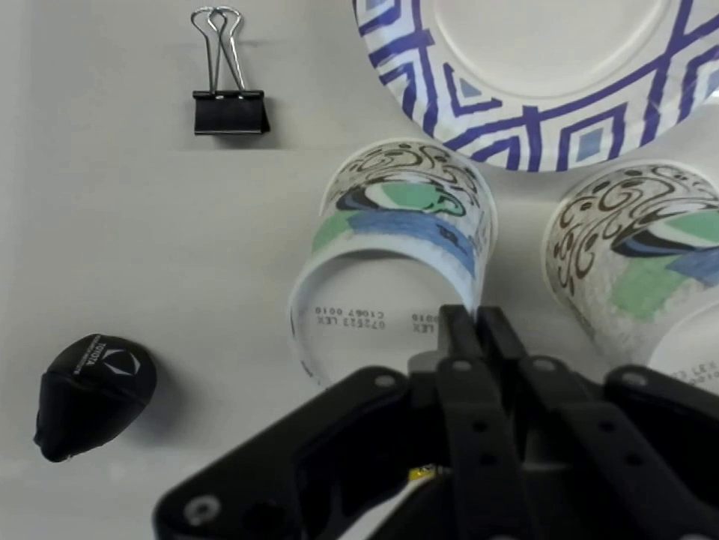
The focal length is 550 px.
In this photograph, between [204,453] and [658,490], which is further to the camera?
[204,453]

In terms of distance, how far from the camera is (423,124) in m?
0.219

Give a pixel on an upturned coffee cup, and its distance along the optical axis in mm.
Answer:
[391,263], 163 mm

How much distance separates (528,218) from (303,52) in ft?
0.428

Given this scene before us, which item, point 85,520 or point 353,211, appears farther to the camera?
point 85,520

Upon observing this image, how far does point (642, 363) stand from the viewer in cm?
17.0

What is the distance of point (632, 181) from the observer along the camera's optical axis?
235 mm

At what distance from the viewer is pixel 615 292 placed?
19.2 centimetres

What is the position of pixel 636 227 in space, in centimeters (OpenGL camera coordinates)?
(10.5, 1.6, -20.6)

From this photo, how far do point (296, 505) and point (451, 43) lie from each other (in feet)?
0.676

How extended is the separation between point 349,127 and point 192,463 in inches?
9.52

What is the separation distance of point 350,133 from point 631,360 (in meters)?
0.157

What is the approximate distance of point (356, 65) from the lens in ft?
0.817

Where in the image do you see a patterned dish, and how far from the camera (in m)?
[566,133], 0.219 m

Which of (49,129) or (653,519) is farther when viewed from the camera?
(49,129)

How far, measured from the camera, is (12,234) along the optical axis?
315mm

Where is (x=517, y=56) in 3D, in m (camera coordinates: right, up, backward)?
(0.068, 0.091, -0.233)

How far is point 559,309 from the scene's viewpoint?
0.918 feet

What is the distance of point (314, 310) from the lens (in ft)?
0.570
